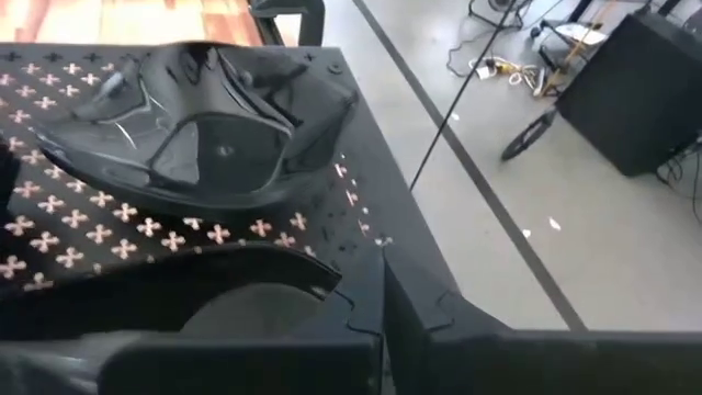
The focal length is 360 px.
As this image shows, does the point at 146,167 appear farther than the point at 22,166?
No

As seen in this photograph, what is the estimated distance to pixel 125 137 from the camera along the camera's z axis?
116 mm

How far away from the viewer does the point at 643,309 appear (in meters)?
1.340

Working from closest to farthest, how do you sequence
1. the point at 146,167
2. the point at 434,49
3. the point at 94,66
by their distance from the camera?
the point at 146,167
the point at 94,66
the point at 434,49

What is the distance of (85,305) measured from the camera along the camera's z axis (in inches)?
4.47

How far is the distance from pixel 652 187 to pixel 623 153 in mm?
229

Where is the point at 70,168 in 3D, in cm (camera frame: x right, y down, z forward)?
(-8.4, -1.0, 10.7)

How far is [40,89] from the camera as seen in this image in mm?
158

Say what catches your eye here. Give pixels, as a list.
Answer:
- plate [210, 302]

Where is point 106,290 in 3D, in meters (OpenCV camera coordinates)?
(-0.080, 0.030, 0.117)

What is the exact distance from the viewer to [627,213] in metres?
1.644

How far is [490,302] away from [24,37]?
4.298 ft

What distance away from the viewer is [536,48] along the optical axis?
248.2 centimetres

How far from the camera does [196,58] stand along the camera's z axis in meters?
0.139

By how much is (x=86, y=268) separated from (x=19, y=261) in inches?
0.79

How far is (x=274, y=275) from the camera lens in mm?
131

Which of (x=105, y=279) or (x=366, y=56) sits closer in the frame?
(x=105, y=279)

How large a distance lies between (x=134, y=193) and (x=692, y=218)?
236.8 cm
